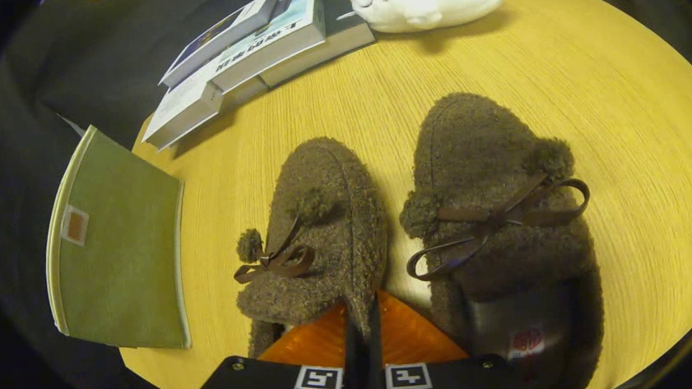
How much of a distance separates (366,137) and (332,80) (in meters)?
0.11

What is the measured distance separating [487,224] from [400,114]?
0.491 feet

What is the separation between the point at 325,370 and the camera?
6.6cm

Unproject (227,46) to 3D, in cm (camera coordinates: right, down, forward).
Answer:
(-18.7, -25.8, 32.7)

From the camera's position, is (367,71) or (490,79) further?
(367,71)

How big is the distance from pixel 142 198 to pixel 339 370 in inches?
12.46

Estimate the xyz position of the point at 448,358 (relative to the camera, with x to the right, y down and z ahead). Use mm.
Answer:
(35, 67, 73)

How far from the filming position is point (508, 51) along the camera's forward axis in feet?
0.64

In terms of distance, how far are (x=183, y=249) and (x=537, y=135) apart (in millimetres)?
390

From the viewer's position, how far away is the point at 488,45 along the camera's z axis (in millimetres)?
207

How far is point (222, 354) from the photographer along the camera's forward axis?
0.20 metres

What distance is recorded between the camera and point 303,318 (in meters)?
0.11

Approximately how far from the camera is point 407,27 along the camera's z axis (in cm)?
23.7

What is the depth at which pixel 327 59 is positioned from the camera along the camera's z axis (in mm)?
298

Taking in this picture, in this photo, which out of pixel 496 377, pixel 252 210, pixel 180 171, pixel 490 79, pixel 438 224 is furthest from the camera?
pixel 180 171

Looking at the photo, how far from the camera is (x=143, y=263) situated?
0.23m

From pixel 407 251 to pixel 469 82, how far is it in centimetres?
17.4

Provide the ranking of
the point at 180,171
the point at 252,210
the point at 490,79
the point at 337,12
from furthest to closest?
the point at 180,171 → the point at 337,12 → the point at 252,210 → the point at 490,79

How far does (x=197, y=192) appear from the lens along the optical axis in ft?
1.04

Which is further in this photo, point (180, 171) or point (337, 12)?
point (180, 171)

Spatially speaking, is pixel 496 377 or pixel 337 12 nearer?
pixel 496 377

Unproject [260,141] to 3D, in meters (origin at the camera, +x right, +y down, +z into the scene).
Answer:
(-0.098, -0.068, 0.293)

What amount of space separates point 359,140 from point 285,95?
5.65 inches
